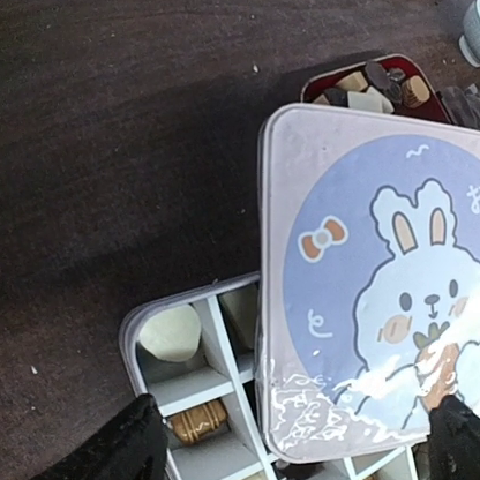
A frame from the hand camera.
<question>If the image were rotated by two quarter turns, would the red tray at <430, 111> sit on the right or left?</question>
<answer>Left</answer>
<question>If someone blew on the red tray at <430, 111> from the side facing the middle of the photo, which way would it drift in the image, right or left?</question>
<answer>Right</answer>
